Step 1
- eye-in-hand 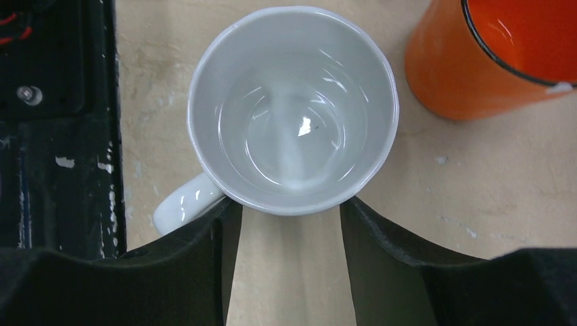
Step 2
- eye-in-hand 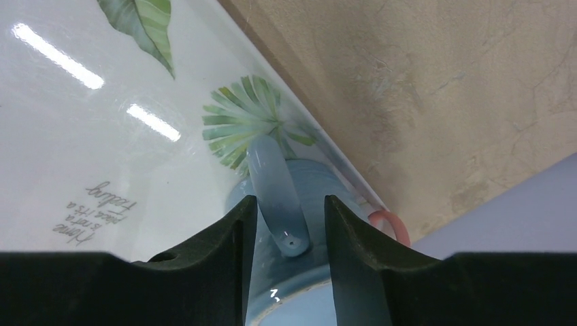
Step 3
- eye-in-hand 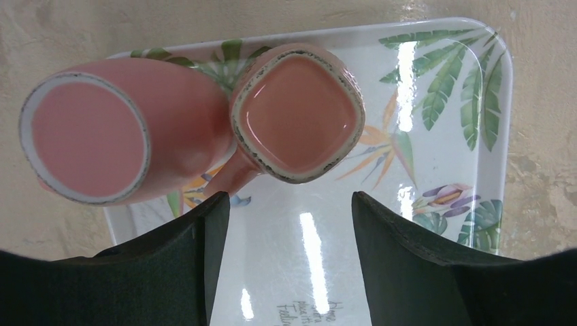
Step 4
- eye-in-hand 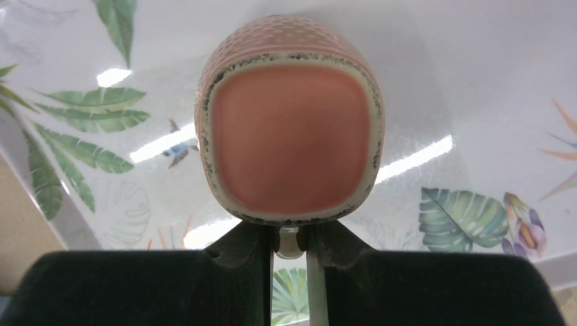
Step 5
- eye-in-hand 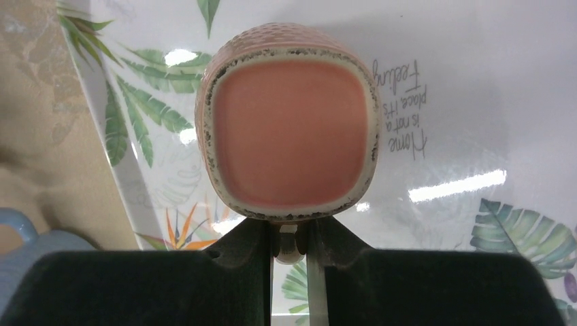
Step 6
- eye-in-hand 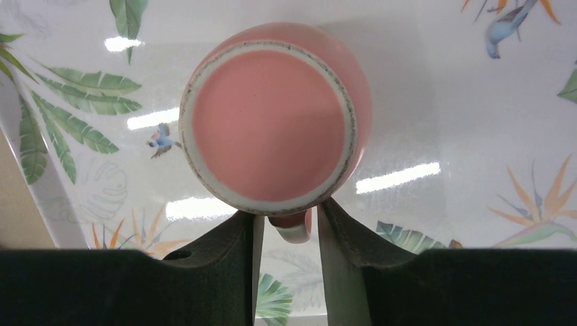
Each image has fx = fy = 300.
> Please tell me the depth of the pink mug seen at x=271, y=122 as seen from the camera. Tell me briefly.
The camera is 3.4 in from the pink mug seen at x=271, y=122.
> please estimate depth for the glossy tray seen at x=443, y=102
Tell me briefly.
About 7.2 in.
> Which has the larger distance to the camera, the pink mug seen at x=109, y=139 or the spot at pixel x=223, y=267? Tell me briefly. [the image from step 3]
The spot at pixel x=223, y=267 is farther.
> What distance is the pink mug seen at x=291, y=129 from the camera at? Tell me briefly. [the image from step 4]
I'd say 2.8 in.
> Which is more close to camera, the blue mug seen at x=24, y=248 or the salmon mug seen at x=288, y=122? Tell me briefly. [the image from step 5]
That's the salmon mug.
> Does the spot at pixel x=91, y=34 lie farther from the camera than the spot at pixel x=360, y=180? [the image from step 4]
yes
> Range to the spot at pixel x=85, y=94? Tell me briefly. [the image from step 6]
Its depth is about 8.1 in.
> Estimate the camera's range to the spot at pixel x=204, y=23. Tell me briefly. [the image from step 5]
7.6 in.
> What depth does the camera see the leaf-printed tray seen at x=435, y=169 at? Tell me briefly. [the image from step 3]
It's 9.2 in away.
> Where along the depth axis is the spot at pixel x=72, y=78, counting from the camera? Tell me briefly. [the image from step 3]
4.6 in, roughly.
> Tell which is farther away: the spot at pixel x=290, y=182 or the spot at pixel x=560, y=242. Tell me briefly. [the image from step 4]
The spot at pixel x=560, y=242, it's more distant.
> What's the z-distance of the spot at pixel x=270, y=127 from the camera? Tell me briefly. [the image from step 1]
The camera is 6.0 in from the spot at pixel x=270, y=127.
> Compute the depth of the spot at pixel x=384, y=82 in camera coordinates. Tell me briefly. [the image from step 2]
The spot at pixel x=384, y=82 sits about 7.2 in away.
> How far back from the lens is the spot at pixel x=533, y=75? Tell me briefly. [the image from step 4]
About 6.7 in from the camera.
